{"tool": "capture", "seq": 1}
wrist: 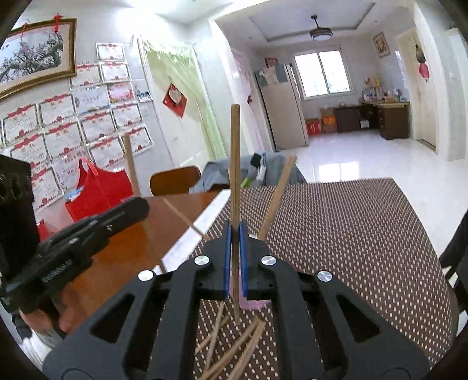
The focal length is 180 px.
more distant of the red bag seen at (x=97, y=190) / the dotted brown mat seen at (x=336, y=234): the red bag
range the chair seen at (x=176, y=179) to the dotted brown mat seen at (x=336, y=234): 86 centimetres
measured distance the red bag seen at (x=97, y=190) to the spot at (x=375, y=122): 388 centimetres
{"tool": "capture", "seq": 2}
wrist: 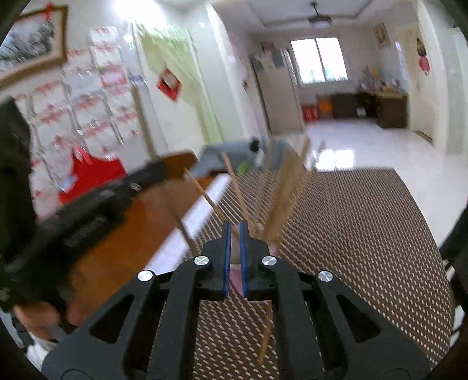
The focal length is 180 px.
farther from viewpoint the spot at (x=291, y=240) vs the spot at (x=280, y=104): the spot at (x=280, y=104)
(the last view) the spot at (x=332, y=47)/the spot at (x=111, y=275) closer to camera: the spot at (x=111, y=275)
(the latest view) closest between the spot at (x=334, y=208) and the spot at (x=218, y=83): the spot at (x=334, y=208)
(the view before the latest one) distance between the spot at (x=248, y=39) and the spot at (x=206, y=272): 311 centimetres
